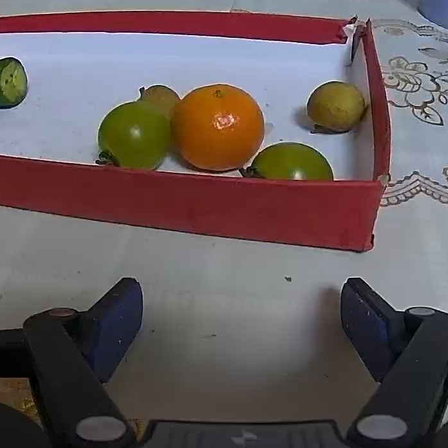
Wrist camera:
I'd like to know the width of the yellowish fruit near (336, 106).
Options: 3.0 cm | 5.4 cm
3.0 cm
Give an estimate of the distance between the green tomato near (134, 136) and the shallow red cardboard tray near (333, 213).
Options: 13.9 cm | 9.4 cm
9.4 cm
